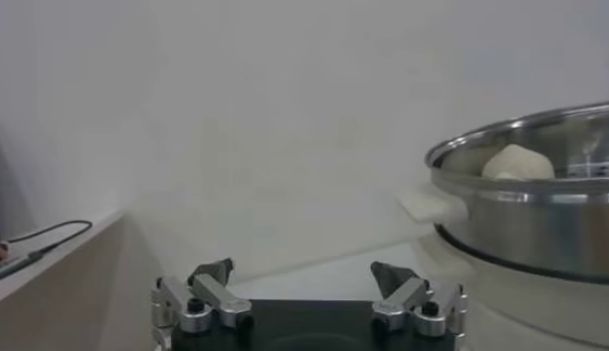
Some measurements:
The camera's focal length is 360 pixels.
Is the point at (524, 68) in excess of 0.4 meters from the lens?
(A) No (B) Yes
B
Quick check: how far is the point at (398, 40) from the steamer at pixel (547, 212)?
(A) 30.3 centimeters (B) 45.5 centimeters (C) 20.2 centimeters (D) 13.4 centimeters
B
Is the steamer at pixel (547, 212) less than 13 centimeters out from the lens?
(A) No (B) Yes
A
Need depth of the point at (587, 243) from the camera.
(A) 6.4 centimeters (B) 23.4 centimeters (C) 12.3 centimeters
B
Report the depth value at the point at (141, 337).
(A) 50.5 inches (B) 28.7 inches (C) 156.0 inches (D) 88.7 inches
B
